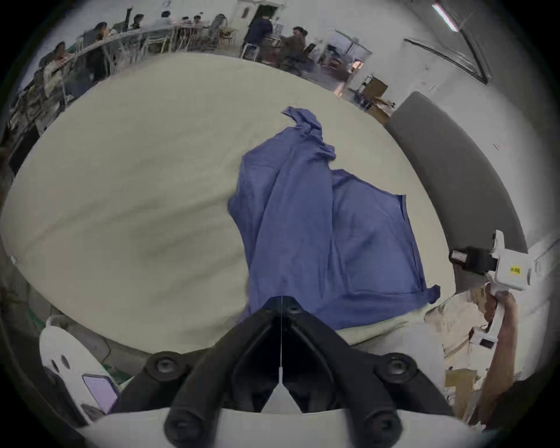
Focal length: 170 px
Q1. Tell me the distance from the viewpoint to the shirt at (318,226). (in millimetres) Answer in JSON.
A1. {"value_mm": 279}

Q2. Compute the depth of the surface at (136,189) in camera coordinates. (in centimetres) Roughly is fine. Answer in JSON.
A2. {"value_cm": 20}

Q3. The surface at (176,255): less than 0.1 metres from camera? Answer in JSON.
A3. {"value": false}

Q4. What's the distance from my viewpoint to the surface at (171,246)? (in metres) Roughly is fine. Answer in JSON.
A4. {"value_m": 0.19}

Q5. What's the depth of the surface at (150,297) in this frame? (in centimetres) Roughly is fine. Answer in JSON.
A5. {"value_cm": 15}

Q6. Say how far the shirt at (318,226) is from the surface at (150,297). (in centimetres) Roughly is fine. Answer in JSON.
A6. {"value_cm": 27}

